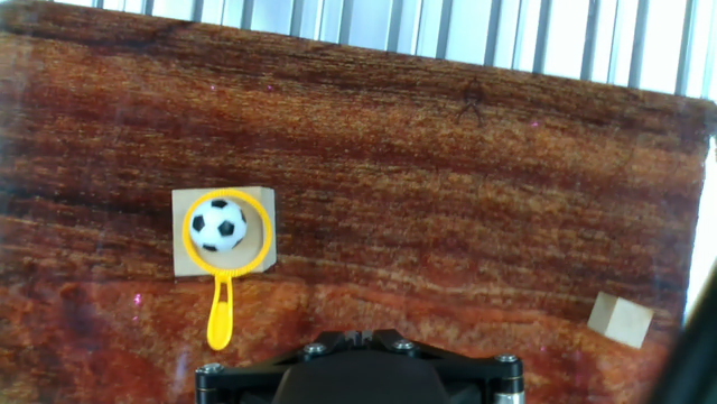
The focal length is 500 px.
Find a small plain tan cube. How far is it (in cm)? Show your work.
Position in the image: (621, 319)
Edge pixels: (612, 339), (627, 300)
Span in the image = √((627 − 612)² + (339 − 300)²) = 42 px
True span ≈ 3.1 cm
Distance from the camera = focal length × true span / span in the image = 500 × 3.1 / 42 = 36.9 cm
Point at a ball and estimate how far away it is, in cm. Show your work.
Position in the image: (217, 225)
Edge pixels: (189, 225), (245, 225)
Span in the image = 245 − 189 = 56 px
True span ≈ 3.4 cm
Distance from the camera = focal length × true span / span in the image = 500 × 3.4 / 56 = 30.4 cm
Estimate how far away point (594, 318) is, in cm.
40.7
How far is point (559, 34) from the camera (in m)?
0.412
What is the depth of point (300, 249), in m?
0.410
